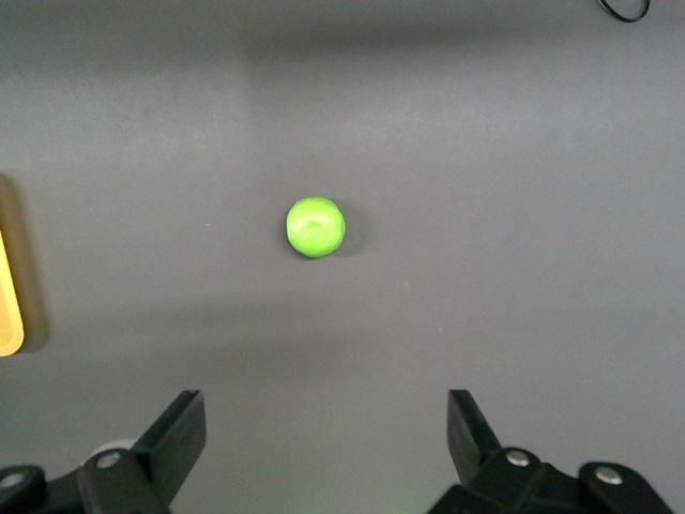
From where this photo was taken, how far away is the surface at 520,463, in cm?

10.2 centimeters

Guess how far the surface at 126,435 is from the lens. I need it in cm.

64.2 centimeters

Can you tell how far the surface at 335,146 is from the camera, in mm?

556 millimeters

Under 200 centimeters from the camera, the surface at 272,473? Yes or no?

yes

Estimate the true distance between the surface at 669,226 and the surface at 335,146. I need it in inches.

18.9 inches

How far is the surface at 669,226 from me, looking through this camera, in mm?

575 millimeters

